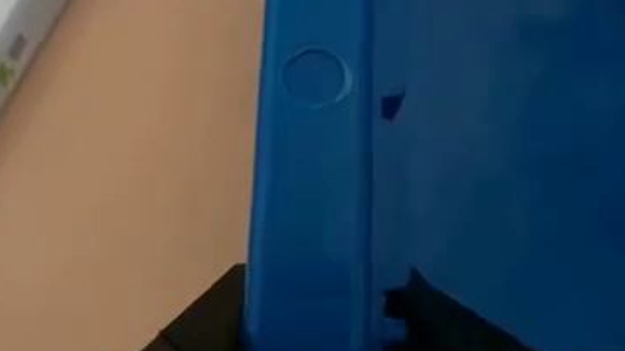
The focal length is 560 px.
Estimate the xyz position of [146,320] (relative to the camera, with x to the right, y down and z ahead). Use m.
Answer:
(-0.113, 0.099, 0.370)

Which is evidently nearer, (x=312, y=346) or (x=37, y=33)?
(x=312, y=346)

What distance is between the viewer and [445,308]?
0.085 meters

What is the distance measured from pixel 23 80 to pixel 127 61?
9.4 cm

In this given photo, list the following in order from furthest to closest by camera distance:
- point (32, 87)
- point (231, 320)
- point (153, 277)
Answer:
point (32, 87) → point (153, 277) → point (231, 320)

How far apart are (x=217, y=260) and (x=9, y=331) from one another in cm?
15.9

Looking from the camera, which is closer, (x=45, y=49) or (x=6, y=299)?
(x=6, y=299)

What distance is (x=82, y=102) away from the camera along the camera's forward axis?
0.445 meters

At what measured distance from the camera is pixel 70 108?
44.5 cm

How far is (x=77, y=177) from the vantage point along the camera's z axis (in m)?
0.419

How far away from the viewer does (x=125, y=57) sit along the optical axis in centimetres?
45.6

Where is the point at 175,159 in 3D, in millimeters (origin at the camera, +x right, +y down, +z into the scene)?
(-103, -12, 414)

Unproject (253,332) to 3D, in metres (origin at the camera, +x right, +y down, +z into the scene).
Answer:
(-0.009, 0.023, 0.080)

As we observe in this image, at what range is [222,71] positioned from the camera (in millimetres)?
439

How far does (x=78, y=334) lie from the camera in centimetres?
37.2

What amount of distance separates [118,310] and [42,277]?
0.222 ft

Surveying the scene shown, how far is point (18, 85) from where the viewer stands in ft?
1.503

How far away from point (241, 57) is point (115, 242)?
0.172 m

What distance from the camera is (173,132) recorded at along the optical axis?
423mm

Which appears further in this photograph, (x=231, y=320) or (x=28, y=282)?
(x=28, y=282)

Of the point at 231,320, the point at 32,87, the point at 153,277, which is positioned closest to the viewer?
the point at 231,320

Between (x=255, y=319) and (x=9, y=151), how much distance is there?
42.9 centimetres
